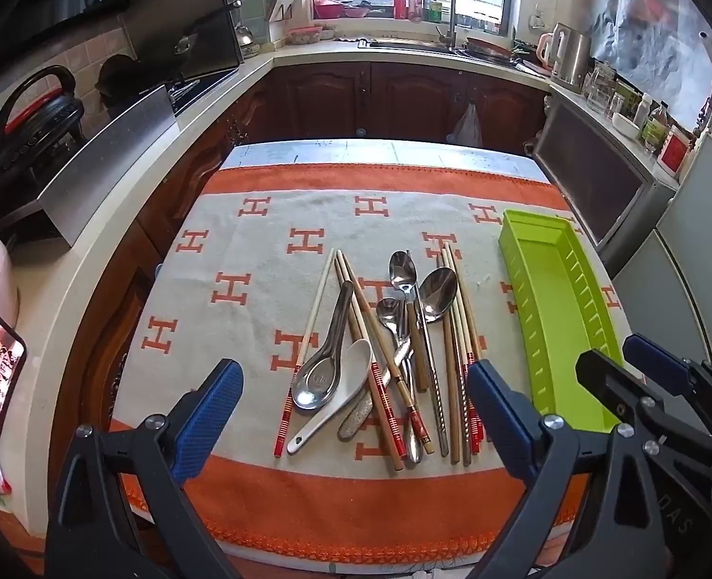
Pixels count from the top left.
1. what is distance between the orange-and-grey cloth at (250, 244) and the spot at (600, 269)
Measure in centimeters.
approx 53.3 centimeters
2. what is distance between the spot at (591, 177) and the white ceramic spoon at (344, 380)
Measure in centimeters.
approx 97.6 centimeters
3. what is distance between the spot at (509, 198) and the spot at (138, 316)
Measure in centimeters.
approx 63.8 centimeters
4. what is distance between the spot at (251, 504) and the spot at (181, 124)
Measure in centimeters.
approx 60.8 centimeters
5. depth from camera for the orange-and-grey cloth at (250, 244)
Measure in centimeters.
Estimated at 36.5 centimeters.
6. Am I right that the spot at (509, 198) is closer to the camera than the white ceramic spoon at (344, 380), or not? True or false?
False.
